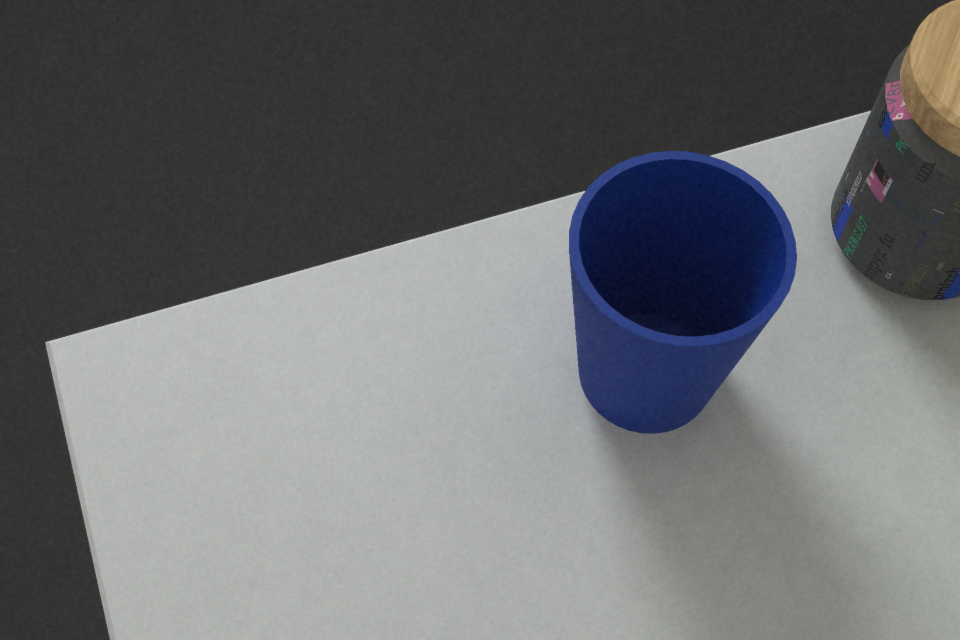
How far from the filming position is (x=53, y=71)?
1.408 meters

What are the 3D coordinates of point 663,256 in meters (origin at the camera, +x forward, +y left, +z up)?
(0.446, -0.060, 0.021)

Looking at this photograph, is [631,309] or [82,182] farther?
[82,182]

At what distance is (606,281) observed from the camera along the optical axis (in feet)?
1.466

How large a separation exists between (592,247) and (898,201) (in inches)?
4.08

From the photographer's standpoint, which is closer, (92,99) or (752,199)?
(752,199)

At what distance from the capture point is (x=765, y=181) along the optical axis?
1.657 ft

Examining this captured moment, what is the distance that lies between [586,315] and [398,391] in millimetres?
90

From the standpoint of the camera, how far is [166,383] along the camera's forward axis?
0.461 meters

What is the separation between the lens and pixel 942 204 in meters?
0.428

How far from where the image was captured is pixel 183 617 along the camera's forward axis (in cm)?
42.3

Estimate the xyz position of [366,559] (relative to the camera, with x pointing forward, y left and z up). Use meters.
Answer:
(0.433, 0.036, -0.076)

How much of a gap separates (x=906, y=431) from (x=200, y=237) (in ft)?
3.150

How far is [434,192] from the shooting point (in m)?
1.346

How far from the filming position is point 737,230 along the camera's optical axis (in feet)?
1.376

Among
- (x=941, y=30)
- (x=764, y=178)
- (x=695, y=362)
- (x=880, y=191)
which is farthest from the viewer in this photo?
(x=764, y=178)

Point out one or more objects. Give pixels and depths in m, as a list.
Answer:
- cup (672,278): 0.454 m

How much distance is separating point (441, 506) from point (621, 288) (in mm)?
94
